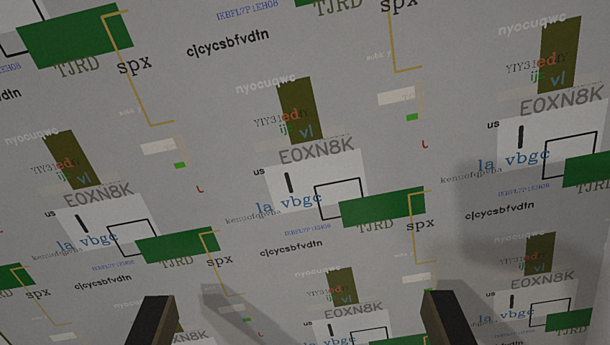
Camera frame question: should the TCP go up or down to point at the sheet of paper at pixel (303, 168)? Up
Looking at the image, how far left or right of the fingertips is the spot at pixel (37, 77)? Left: 0.064 meters
How much should the claw move across and up or down to aim at the spot at pixel (99, 78)? Left: 0.049 meters and up: 0.062 meters
Determine if the end effector, advanced 0.04 meters along its pointing direction, would still be short of the sheet of paper. True or false? False
Which direction, left or right, aligns the end effector with the spot at pixel (6, 79)? Left
How much does the wrist need to advance for the fingertips to be even with the spot at pixel (99, 78)? Approximately 0.017 meters
How far is the spot at pixel (37, 77) in front of your fingers, counting only the gripper's forward direction? Approximately 0.017 meters
